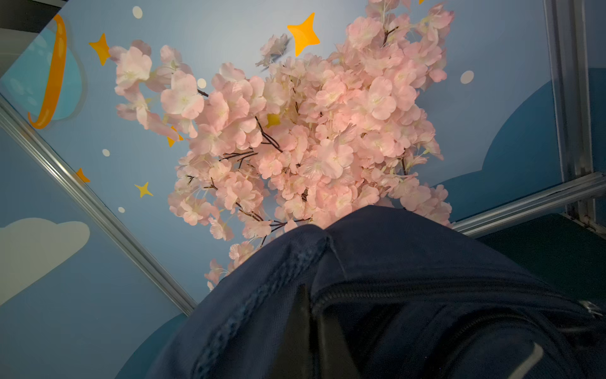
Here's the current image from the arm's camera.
Could you check which is nearer to the camera, the point at (80, 317) or the point at (252, 186)?
Answer: The nearer to the camera, of the point at (80, 317) and the point at (252, 186), is the point at (252, 186).
How far away does the point at (361, 123) sit from the point where this was shot? No need to be exact.
Answer: The z-distance from the camera to the point at (361, 123) is 241 mm.
Please give distance of the point at (471, 26) from the point at (442, 19). No need to be exact.
Answer: Straight-line distance, the point at (471, 26) to the point at (442, 19): 260 mm.
What's the distance between the point at (80, 317) and the point at (252, 186)? No need to be exact.
Answer: The distance separating the point at (80, 317) and the point at (252, 186) is roughly 714 mm.
